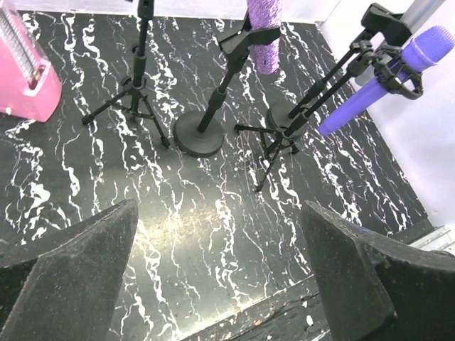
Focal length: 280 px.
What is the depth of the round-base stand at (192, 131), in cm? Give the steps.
Real size: about 10.7 cm
Opposite edges: (175, 122), (221, 146)
Size in pixels = sqrt((221 - 175)^2 + (146 - 122)^2) = 52 px
Distance from the camera = focal length * real size / size in pixels = 280 * 10.7 / 52 = 57.6 cm
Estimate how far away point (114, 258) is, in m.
0.119
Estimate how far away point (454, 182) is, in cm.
70.5
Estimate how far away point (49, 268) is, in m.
0.074
